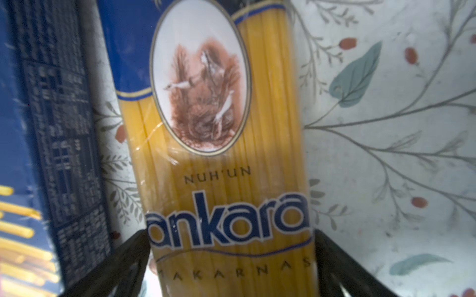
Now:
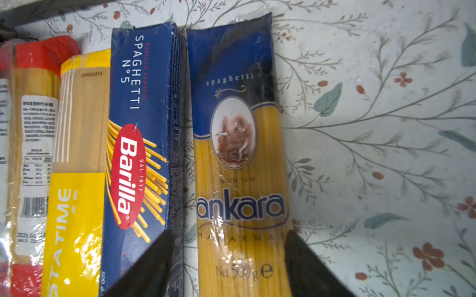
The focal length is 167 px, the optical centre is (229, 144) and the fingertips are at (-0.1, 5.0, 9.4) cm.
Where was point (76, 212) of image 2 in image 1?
out of view
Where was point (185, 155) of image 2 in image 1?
[106, 180]
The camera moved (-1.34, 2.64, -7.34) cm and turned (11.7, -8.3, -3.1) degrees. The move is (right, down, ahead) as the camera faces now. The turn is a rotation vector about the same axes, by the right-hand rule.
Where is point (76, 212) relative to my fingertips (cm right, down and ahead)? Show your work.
In image 1: out of view, so can't triangulate
Depth by eye ~ 16.6 cm
Right of the camera ~ -15.3 cm
Down from the camera ~ 6.4 cm
From the fingertips = (right, down, depth) - fingertips = (-15.3, 6.4, 16.6) - (-0.1, 5.0, 9.4) = (-15.2, 1.4, 7.2) cm
Is that point where the fingertips would close? no
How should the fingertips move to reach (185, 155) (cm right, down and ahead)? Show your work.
In image 1: (106, 180)
Lens distortion: small
Without the rotation = (106, 180) rotated by (-11.7, 8.3, 3.1) degrees = (131, 207)
Parallax in x = 131 - 185 = -54 px
Pixels from centre = 131 - 229 = -98 px
Depth = (focal length * move right - pixels from centre * move ahead) / parallax = (167 * (-1.34) - (-98) * (-7.34)) / (-54) = (-223.78 - 719.32) / (-54) = -943.1 / (-54) = 17.5 cm
Right of the camera = (x - centre x) * depth / focal length = (185 - 229) * 17.5 / 167 = -4.6 cm
Down from the camera = (y - centre y) * depth / focal length = (155 - 144) * 17.5 / 167 = 1.2 cm
From the fingertips = (right, down, depth) - fingertips = (-4.6, 1.2, 17.5) - (-0.1, 5.0, 9.4) = (-4.5, -3.8, 8.1) cm
Is that point where the fingertips would close? no
